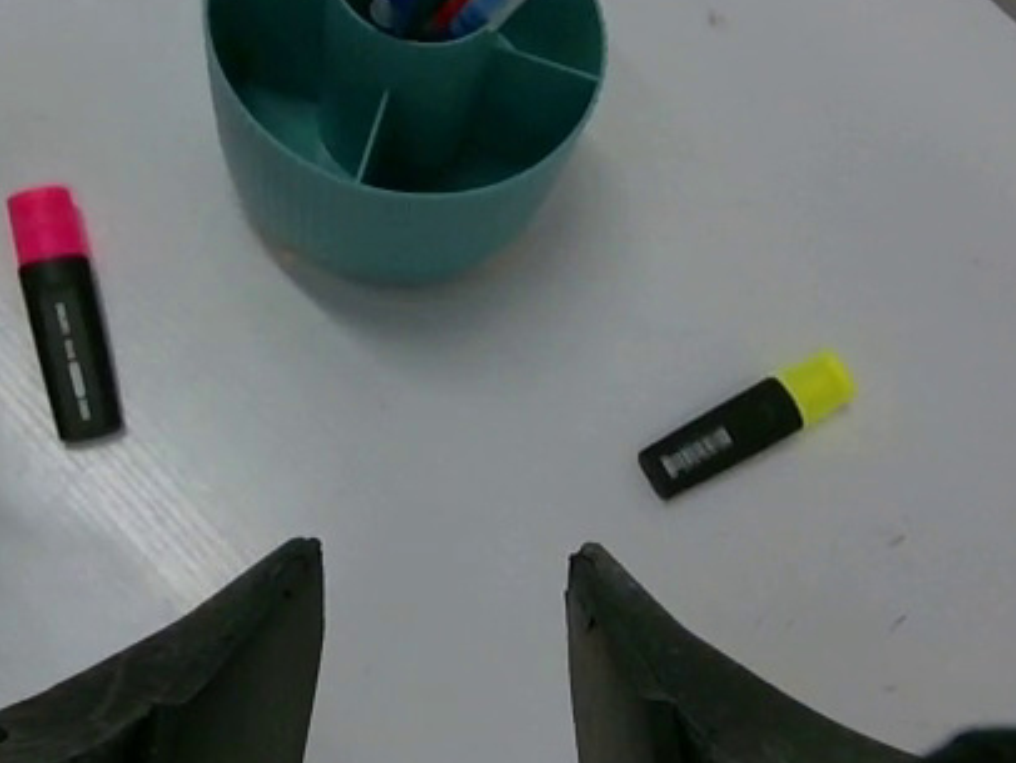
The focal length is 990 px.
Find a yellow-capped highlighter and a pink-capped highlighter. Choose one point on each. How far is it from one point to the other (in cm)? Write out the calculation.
Yellow-capped highlighter: pixel (746, 424), depth ≈ 42.6 cm
Pink-capped highlighter: pixel (66, 343), depth ≈ 38.2 cm
Offset in the image plane ≈ 27.9 cm
Depth offset = 42.6 − 38.2 = 4.4 cm
Distance = √(offset in the image plane² + depth offset²) = √(27.9² + 4.4²) = 28.2 cm
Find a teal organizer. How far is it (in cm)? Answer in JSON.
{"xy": [314, 168], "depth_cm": 33.4}
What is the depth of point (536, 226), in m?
0.451
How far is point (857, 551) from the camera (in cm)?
43.4
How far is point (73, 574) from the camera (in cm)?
37.1
